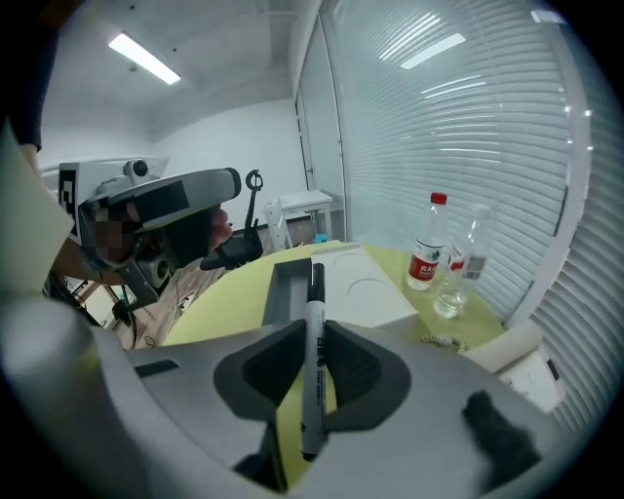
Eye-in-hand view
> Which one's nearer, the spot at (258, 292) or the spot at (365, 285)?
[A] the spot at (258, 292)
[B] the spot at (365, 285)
[B] the spot at (365, 285)
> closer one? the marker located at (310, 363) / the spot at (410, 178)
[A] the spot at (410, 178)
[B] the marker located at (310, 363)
[B] the marker located at (310, 363)
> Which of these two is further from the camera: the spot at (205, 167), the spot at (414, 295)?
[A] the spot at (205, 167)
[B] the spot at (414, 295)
[A] the spot at (205, 167)
